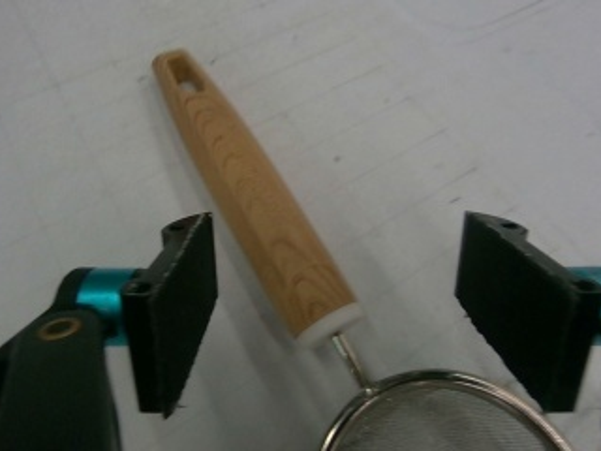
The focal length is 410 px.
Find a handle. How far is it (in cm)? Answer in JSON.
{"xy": [254, 202], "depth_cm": 11.8}
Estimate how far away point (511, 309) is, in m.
0.081
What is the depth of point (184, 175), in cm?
14.4
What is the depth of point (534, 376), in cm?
7.4
